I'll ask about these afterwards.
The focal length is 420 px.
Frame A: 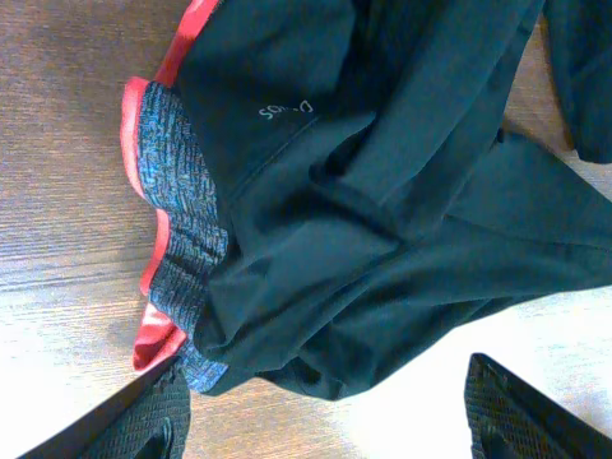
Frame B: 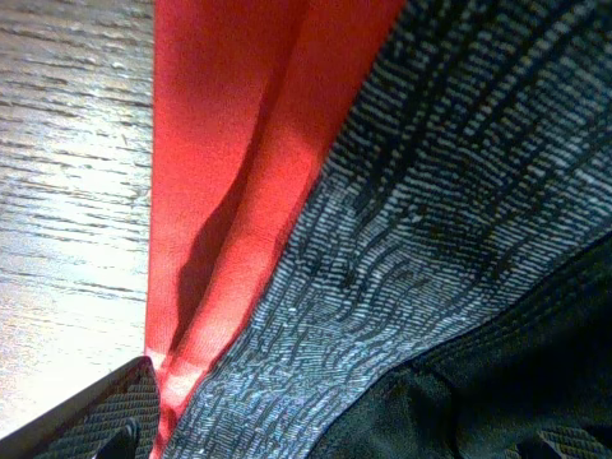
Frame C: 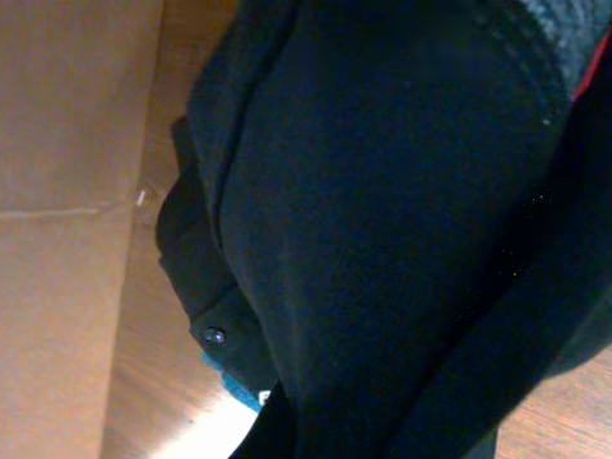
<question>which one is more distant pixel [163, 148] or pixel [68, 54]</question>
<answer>Pixel [163, 148]</answer>
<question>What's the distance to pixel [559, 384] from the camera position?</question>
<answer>28.9cm</answer>
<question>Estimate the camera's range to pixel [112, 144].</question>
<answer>41.0cm</answer>
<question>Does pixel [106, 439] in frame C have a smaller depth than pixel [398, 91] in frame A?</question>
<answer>No</answer>
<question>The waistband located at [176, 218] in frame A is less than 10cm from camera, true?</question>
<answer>No</answer>
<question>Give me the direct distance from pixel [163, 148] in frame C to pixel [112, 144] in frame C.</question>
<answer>4.6cm</answer>
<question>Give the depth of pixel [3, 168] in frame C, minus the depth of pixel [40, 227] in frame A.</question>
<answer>9.4cm</answer>
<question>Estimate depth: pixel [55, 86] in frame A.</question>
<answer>22.2cm</answer>
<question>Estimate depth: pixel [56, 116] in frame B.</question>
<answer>6.9cm</answer>
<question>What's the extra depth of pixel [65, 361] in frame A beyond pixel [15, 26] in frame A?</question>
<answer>6.3cm</answer>
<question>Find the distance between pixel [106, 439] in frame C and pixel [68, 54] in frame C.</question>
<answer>43.3cm</answer>
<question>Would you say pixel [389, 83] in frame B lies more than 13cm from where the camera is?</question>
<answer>No</answer>
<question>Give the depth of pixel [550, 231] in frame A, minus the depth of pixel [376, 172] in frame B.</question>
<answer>24.0cm</answer>
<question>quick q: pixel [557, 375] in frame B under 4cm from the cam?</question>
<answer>No</answer>
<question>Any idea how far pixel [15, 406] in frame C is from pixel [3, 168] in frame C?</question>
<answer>22.9cm</answer>
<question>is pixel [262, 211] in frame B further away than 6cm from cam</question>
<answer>Yes</answer>
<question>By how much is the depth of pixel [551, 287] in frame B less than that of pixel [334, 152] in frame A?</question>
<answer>14.8cm</answer>
